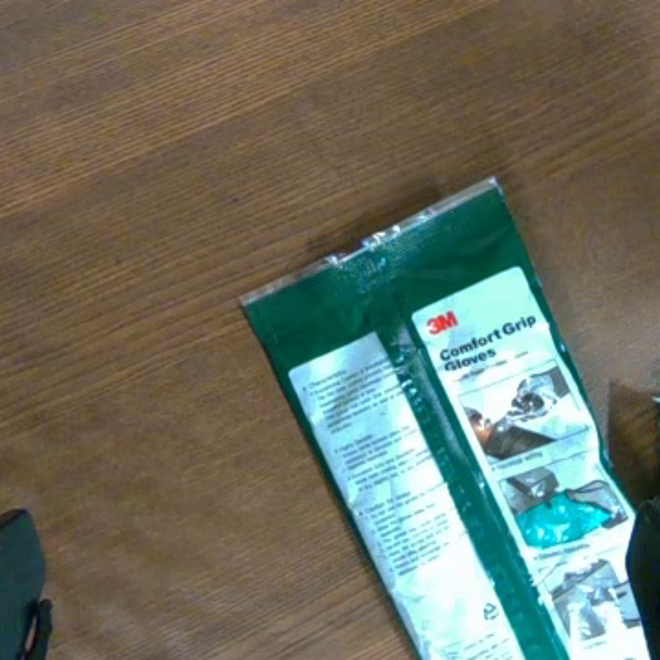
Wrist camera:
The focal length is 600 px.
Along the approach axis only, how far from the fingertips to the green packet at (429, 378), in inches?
7 in
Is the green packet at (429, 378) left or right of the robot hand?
right
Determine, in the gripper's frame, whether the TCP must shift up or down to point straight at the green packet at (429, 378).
down
